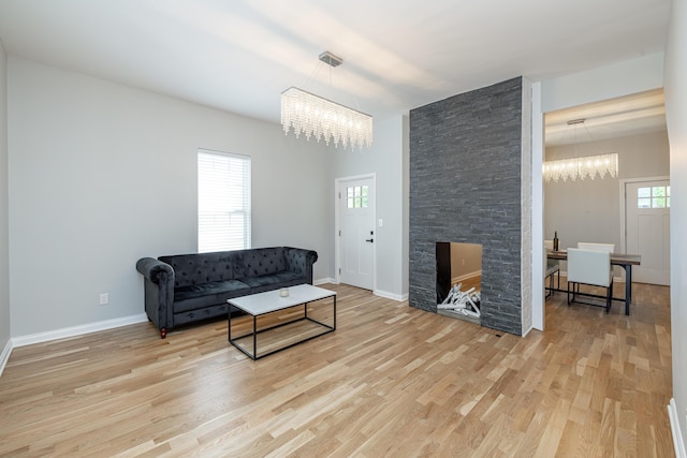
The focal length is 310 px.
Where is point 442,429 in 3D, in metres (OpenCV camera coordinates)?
(0.61, 1.24, 1.88)

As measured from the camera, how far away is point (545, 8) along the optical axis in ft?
7.32

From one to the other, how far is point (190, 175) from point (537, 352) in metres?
4.51

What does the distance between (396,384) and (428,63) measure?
2.97 m

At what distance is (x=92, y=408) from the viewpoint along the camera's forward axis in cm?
208

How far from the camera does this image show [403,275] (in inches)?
182

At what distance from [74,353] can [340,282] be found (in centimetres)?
379

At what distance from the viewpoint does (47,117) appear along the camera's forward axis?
3123 millimetres

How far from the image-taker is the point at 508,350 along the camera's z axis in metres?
2.99

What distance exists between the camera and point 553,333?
11.2 ft

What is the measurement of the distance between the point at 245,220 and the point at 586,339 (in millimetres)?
4533

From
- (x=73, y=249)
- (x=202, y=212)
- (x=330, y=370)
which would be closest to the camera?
(x=330, y=370)

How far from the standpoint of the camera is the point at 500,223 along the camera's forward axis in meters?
3.48

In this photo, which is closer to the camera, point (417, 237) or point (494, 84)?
point (494, 84)

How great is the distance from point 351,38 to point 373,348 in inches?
112

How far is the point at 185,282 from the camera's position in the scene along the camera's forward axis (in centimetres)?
384

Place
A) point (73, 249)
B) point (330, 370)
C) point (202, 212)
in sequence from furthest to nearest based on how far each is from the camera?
point (202, 212) > point (73, 249) > point (330, 370)

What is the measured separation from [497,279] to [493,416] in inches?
73.0

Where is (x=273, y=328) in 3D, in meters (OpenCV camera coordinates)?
(-0.80, 1.14, 3.49)

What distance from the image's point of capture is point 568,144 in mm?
6277

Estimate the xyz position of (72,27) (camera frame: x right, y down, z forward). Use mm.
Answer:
(-2205, -1642, 2484)

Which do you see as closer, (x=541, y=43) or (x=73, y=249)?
(x=541, y=43)

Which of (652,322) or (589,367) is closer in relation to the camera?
(589,367)
